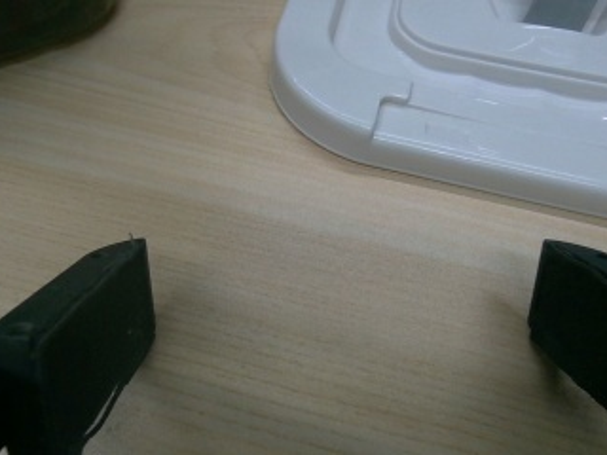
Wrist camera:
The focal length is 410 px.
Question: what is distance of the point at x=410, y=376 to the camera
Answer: 9.3 centimeters

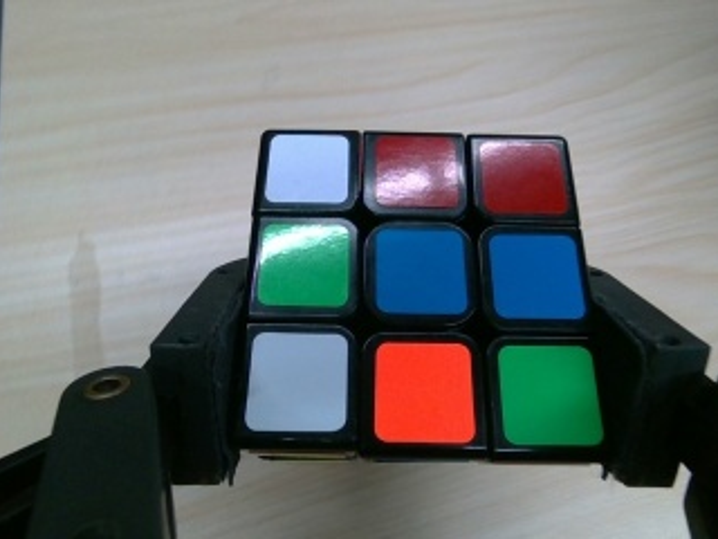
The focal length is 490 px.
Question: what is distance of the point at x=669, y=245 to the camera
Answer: 19.9 centimeters

